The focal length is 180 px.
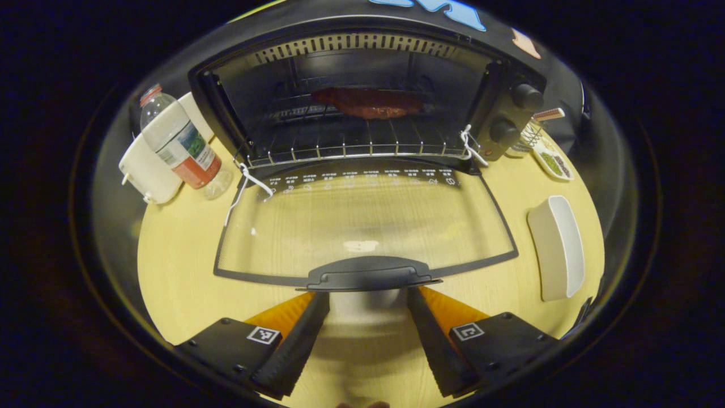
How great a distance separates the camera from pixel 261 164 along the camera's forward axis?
177 mm

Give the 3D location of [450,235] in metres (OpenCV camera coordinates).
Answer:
(0.091, 0.033, 0.173)

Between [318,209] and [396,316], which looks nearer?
[396,316]

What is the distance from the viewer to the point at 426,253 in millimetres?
164

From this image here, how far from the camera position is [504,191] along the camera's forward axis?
202 millimetres

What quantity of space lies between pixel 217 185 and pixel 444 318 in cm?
29.2

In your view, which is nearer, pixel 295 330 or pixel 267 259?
pixel 295 330

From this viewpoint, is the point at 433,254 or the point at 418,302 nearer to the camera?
the point at 418,302

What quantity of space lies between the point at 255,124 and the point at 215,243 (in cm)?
17.5

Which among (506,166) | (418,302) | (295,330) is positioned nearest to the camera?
(295,330)

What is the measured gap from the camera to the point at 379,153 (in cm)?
18.1

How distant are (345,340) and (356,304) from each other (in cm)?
4.4

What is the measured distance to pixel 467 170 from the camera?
0.641 ft

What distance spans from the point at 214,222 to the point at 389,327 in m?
0.26

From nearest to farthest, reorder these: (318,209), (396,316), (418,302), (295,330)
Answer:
1. (295,330)
2. (418,302)
3. (396,316)
4. (318,209)

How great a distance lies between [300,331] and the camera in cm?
7.1

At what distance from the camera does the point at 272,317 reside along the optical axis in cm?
8.0

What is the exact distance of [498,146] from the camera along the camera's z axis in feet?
0.55

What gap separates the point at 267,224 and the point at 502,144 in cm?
29.6

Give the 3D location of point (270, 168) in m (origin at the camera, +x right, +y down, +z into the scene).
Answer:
(-0.108, -0.052, 0.187)

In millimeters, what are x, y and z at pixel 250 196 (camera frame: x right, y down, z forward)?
(-145, -15, 201)

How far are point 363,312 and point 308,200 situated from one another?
0.14 m

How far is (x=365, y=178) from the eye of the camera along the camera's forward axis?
210 mm
